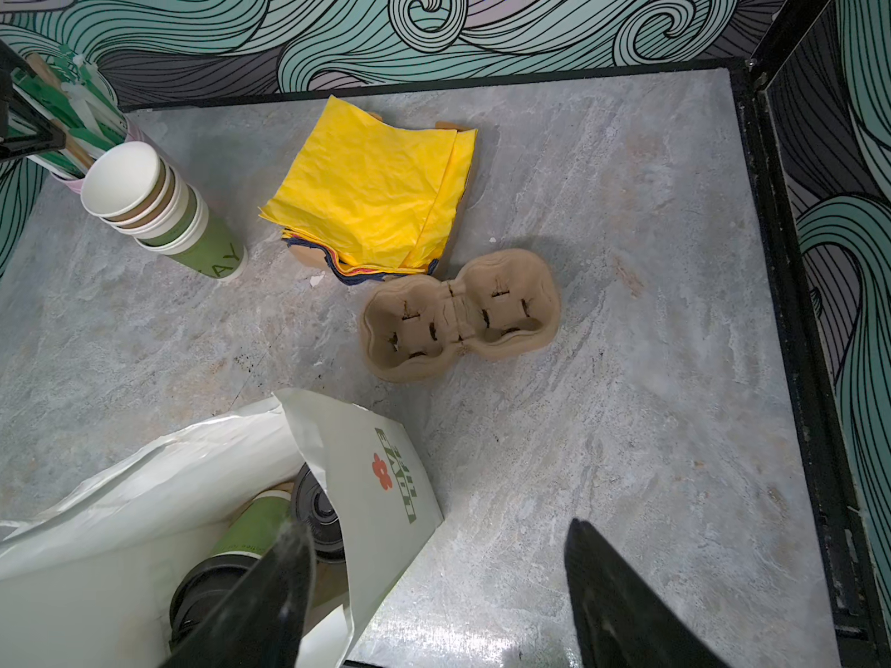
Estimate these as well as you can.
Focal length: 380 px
Prompt: In image terms, is the brown pulp cup carrier at (490, 314) left of the end effector? Yes or no?
Response: no

Prompt: What's the left-right separation from the fingertips to the black lid at (312, 509)?
Response: left by 3.9 inches

Prompt: left or right of the gripper, the white paper bag at (67, 602)?
Response: left

Prompt: After a 5.9 inches push forward along its pointing axis, is the end effector still shy of the white paper bag at (67, 602)? Yes or no?
Response: no

